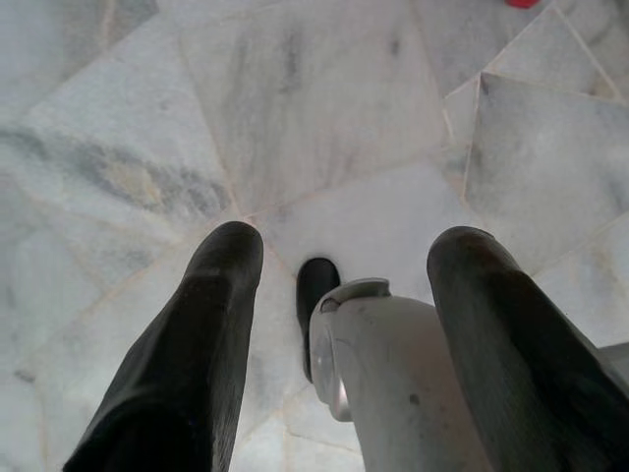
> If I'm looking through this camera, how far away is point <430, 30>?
Looks like 26.0 in.
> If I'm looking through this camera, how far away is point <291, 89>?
Looks like 25.7 in.
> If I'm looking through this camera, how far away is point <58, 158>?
Looks like 25.4 in.
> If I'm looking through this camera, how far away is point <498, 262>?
Looks like 3.3 in.
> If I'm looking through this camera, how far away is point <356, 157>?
Looks like 25.6 in.
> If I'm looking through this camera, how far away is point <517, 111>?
Looks like 26.0 in.
